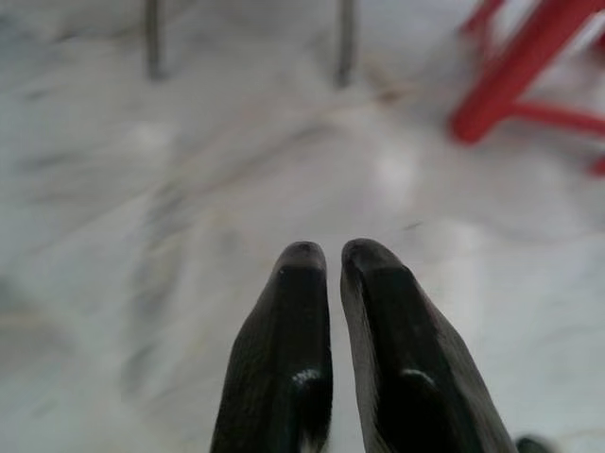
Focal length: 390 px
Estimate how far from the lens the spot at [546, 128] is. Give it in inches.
It's roughly 32.8 inches from the lens.
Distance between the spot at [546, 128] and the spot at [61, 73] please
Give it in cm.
About 107.0 centimeters.
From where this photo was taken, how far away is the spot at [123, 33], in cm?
Somewhere near 86.5 centimeters.
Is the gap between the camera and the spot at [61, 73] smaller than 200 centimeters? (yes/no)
yes
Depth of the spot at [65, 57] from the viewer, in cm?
84.3 centimeters, roughly.
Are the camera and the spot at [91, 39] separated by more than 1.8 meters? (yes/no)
no
